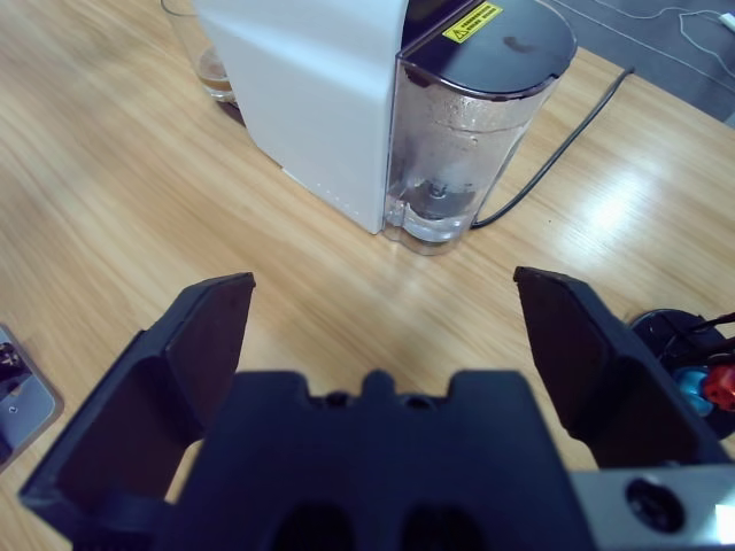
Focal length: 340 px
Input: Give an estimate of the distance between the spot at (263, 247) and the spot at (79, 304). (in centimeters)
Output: 15.8 centimeters
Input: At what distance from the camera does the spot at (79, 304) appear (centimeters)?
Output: 28.4 centimeters
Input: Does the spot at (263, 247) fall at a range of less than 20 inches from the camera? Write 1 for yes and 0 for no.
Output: 1
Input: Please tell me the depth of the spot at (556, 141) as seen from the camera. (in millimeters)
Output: 382 millimeters
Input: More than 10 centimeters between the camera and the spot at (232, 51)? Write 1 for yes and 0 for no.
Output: 1
